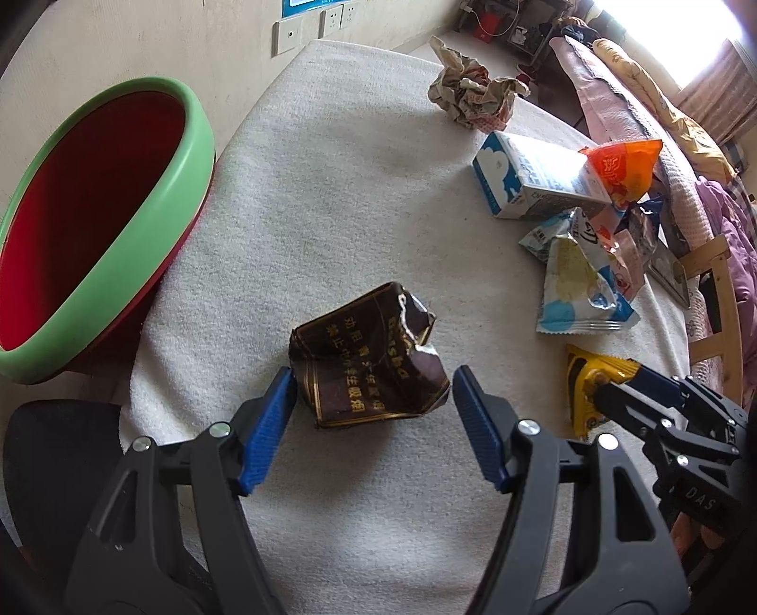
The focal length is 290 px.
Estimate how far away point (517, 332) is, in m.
0.157
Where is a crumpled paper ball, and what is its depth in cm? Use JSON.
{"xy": [473, 95], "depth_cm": 17.0}
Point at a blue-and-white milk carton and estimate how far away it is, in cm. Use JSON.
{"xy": [530, 180], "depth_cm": 15.0}
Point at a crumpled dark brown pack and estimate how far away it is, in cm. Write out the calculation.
Pixel: (369, 360)
Endpoints: (349, 302), (375, 421)
Apparent span = √((375 - 349)² + (421 - 302)²) = 122 px
Physical span ≈ 4.6 cm
Distance = focal length × physical span / apparent span = 290 × 4.6 / 122 = 10.9 cm
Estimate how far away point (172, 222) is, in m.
0.114
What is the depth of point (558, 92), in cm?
84.7
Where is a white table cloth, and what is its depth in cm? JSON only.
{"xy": [331, 189], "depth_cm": 16.1}
